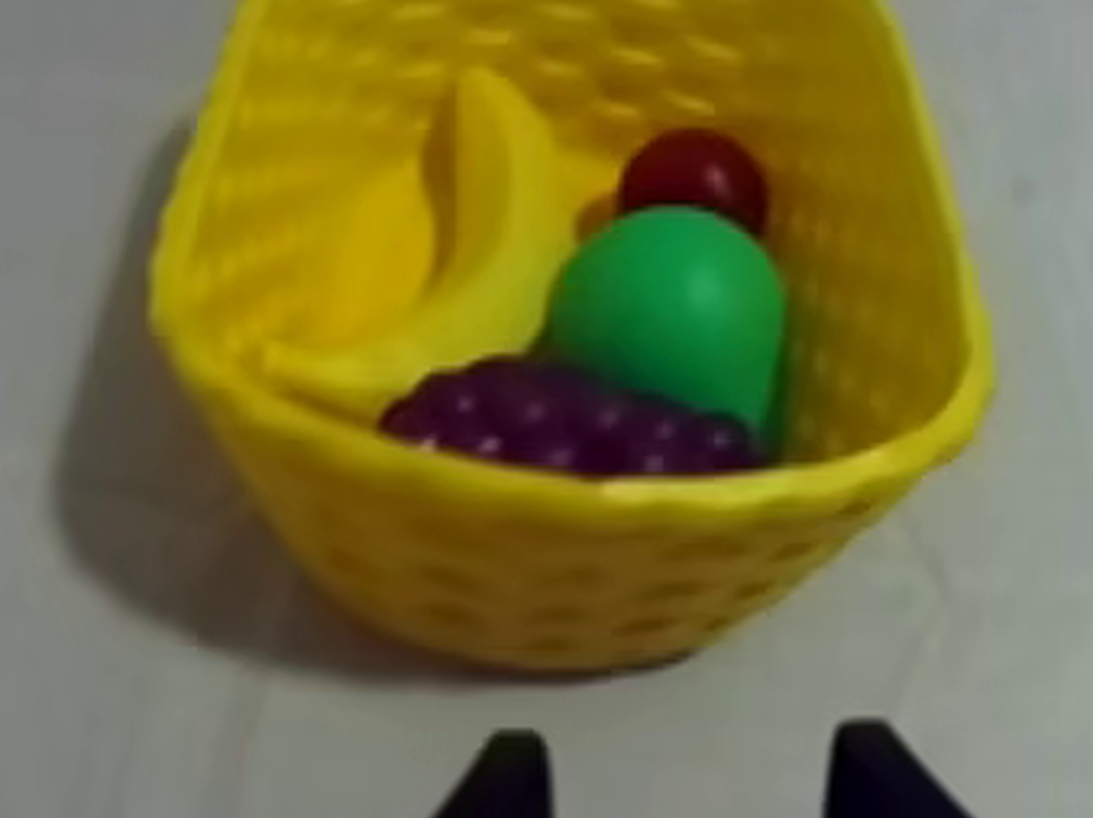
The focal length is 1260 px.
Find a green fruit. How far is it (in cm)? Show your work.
Pixel: (667, 302)
Edges: (566, 265), (780, 338)
Span in the image = sqrt((780 - 566)^2 + (338 - 265)^2) = 226 px
True span ≈ 6.1 cm
Depth = focal length * true span / span in the image = 1260 * 6.1 / 226 = 34.0 cm
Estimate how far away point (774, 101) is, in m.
0.400
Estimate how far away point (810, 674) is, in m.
0.326
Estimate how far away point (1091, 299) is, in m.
0.428
